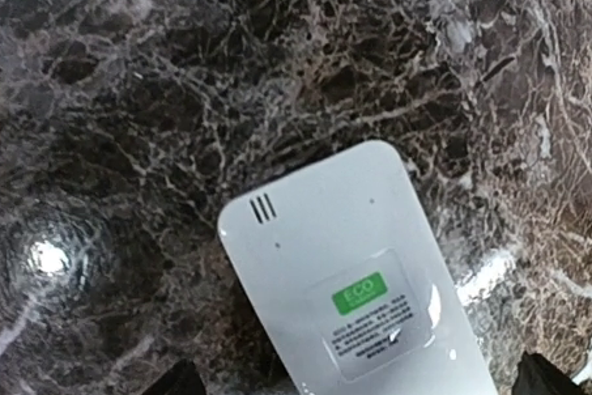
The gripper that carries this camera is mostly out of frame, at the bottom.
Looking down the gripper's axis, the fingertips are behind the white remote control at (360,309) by 3 centimetres.
